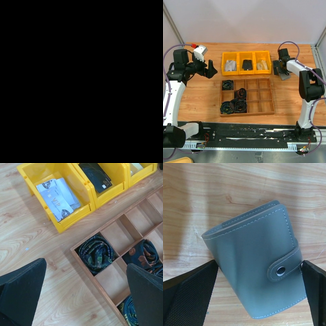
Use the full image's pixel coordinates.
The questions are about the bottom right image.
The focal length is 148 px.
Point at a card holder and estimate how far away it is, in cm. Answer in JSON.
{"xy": [255, 251], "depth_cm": 12.6}
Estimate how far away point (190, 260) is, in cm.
14.8
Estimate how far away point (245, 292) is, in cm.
14.1
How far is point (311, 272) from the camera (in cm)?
12.0
